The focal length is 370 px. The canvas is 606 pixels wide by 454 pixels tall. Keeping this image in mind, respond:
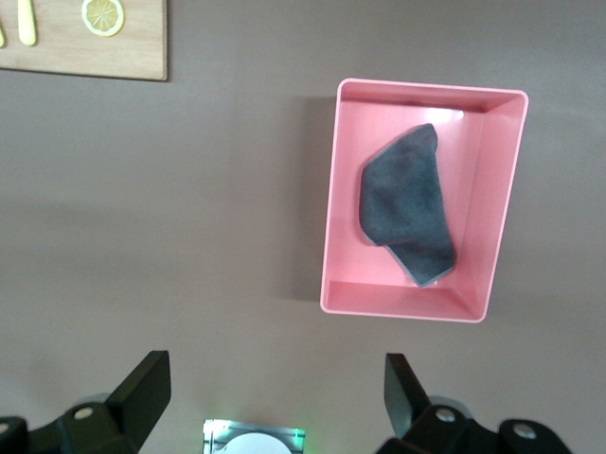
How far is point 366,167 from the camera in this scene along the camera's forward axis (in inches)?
22.70

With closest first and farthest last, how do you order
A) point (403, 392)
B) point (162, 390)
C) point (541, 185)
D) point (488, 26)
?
point (403, 392) → point (162, 390) → point (488, 26) → point (541, 185)

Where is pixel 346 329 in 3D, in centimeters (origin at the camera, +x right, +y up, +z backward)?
(7.2, -17.9, -64.6)

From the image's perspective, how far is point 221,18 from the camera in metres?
0.536

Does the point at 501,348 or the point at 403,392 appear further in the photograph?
the point at 501,348

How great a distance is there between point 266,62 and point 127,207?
324mm

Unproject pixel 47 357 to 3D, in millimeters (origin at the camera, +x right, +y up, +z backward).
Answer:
(-477, -238, -671)

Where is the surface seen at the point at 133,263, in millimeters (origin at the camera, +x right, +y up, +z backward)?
(-294, -60, -626)

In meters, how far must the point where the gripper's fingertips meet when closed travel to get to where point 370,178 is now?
0.445

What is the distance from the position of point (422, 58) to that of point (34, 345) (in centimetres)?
82.9

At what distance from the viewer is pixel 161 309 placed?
64.5 cm

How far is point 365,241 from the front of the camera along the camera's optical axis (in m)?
0.613

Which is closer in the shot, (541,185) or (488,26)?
(488,26)

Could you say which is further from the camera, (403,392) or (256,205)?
(256,205)

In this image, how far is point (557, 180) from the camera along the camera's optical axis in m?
0.576

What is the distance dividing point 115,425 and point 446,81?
589 mm

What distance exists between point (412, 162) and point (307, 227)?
0.638ft

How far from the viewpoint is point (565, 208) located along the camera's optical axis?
23.06 inches

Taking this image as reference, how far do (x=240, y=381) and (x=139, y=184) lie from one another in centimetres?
39.4

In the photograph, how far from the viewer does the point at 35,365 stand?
0.676 metres

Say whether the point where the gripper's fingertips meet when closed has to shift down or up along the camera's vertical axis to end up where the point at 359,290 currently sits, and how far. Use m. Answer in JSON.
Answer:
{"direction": "down", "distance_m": 0.042}

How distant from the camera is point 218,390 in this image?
2.232 feet

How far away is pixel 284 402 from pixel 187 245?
345 millimetres

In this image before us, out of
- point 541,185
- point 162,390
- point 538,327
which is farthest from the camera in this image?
point 538,327

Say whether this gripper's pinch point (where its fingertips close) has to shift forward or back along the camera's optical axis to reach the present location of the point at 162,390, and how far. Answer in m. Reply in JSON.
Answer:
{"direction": "back", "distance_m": 0.021}

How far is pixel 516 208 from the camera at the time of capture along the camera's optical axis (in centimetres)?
59.0

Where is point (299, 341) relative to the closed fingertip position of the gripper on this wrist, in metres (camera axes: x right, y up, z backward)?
(0.001, -0.143, -0.490)
